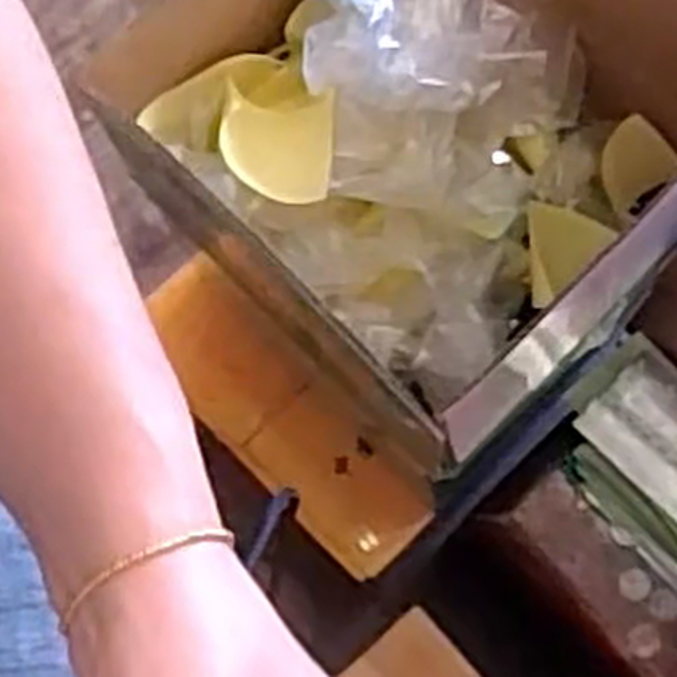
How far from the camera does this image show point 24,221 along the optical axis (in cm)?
32.4

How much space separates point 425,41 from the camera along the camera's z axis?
2.361 feet

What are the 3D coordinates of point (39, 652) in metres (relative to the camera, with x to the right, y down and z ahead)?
(-0.084, 0.088, 0.368)

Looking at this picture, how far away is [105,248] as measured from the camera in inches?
13.20

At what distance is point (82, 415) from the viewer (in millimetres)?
306

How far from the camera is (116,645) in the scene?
0.29 m

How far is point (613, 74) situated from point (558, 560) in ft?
1.16

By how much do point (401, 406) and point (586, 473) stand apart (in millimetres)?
297

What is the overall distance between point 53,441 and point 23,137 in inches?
3.36

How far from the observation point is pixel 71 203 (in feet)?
1.11

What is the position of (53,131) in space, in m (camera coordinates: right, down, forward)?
(-0.078, -0.058, 0.348)

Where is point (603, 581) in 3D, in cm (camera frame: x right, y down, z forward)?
(19.2, 17.4, 89.9)

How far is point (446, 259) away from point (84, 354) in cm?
49.5

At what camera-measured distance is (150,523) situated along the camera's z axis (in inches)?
11.46

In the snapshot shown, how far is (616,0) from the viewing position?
0.73m

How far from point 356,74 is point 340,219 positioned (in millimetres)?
105

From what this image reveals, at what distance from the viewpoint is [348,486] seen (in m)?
1.01
